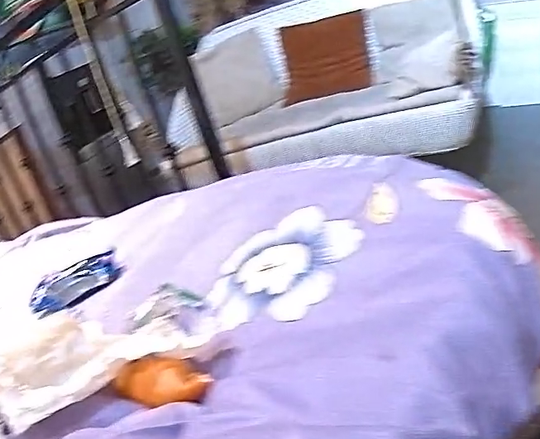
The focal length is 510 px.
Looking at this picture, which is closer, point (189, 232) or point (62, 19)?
point (189, 232)

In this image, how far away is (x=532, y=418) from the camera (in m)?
0.22

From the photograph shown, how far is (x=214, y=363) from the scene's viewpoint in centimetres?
35.2

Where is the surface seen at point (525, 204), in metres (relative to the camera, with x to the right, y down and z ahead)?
(0.754, -0.071, 1.397)

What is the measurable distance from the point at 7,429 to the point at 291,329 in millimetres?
234

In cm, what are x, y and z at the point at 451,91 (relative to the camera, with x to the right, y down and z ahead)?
(49.2, -38.2, 136.4)

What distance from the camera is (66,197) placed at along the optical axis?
1.51 m

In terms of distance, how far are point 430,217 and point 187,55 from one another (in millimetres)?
842

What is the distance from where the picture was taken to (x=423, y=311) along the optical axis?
0.28 meters

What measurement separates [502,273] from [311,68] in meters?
1.79

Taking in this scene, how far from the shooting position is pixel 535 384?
10.08 inches

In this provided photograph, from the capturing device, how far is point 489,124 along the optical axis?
2169mm

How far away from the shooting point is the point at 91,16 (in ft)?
3.66

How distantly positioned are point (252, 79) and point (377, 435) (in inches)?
78.97

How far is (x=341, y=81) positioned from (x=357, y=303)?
171.6 cm

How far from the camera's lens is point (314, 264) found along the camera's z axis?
391 millimetres

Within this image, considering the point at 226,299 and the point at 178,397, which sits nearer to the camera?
the point at 178,397

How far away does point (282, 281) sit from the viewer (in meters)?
0.39

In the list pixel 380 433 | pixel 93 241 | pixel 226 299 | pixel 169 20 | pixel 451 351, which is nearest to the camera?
pixel 380 433

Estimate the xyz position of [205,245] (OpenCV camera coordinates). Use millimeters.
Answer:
(-65, 24, 512)

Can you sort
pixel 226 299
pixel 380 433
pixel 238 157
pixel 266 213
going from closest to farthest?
pixel 380 433 < pixel 226 299 < pixel 266 213 < pixel 238 157

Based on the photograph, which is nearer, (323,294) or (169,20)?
(323,294)

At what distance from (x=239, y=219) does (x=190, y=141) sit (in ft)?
4.94
